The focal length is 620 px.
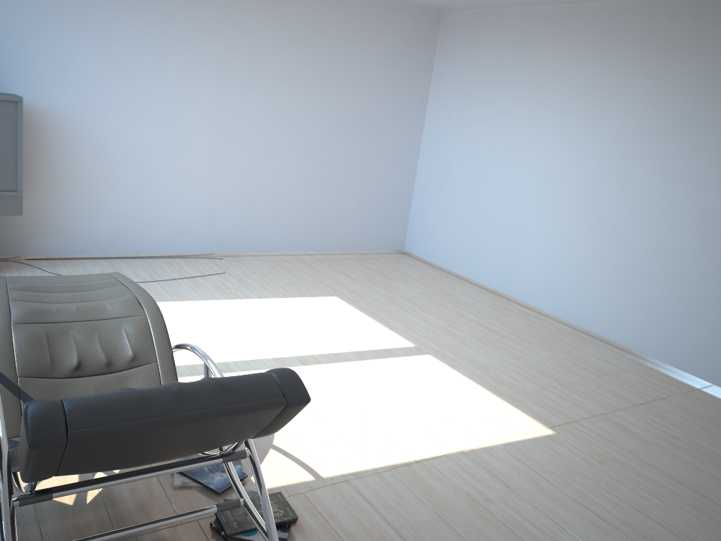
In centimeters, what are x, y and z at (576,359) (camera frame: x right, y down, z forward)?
(177, 73, 512)

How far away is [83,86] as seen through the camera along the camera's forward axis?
5.48 metres

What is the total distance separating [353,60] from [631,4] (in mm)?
2837

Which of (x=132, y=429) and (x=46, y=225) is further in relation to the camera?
(x=46, y=225)

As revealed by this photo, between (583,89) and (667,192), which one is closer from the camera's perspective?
(667,192)

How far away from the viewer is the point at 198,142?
6.18 meters

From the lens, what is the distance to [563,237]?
6006mm

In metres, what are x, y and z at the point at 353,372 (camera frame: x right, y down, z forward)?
(-0.05, 0.69, 4.26)

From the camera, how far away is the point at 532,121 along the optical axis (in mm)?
6272

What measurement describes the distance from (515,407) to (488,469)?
86cm

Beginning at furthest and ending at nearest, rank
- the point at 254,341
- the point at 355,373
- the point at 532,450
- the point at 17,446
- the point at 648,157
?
the point at 648,157 > the point at 254,341 > the point at 355,373 > the point at 532,450 > the point at 17,446

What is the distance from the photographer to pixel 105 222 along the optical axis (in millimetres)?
5915

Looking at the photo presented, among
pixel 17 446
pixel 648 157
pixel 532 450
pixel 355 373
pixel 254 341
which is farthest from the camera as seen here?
pixel 648 157

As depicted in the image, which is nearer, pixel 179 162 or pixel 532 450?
pixel 532 450

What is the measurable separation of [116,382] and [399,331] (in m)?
2.85

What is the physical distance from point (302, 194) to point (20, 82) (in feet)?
9.56

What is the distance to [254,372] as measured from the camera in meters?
4.04

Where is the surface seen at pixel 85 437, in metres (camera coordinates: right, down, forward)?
(-0.65, 0.40, 1.48)

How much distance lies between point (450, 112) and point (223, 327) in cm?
400

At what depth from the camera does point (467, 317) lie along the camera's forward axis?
581 cm

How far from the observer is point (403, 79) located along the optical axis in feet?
23.9

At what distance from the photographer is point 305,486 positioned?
293 cm

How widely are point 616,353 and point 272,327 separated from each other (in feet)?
9.69
